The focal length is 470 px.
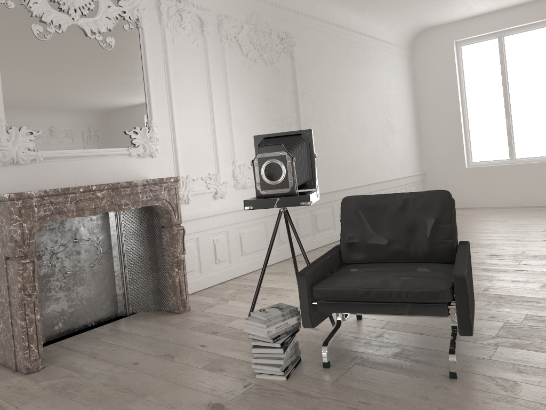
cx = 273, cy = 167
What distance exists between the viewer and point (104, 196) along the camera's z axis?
3736 millimetres

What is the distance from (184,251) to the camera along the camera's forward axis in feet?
14.2

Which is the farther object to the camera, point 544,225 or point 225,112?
point 544,225

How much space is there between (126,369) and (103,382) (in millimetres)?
197

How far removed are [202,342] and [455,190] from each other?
7.78m

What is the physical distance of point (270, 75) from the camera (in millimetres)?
6299

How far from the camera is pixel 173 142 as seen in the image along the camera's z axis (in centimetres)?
491

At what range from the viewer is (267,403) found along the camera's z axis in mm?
2495

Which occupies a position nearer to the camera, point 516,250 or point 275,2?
point 516,250

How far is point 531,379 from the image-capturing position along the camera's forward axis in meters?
2.47

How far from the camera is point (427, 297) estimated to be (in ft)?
8.38

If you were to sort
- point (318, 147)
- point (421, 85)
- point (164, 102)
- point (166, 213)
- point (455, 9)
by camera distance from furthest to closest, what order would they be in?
1. point (421, 85)
2. point (455, 9)
3. point (318, 147)
4. point (164, 102)
5. point (166, 213)

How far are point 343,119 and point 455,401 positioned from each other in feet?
18.8

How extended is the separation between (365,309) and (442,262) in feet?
2.61

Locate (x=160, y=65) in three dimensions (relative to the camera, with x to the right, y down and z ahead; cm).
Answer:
(-116, -105, 487)

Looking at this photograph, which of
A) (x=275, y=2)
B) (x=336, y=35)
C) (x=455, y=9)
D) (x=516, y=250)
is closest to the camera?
(x=516, y=250)

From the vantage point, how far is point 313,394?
100 inches

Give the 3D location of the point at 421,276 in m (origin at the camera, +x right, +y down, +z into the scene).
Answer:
(0.87, 0.64, 2.77)

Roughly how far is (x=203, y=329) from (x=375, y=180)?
17.6 feet

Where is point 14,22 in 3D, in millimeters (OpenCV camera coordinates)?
(-2063, -1155, 3756)

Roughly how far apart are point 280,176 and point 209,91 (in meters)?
2.22

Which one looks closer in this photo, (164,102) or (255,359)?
(255,359)

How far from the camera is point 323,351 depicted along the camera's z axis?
2868 millimetres
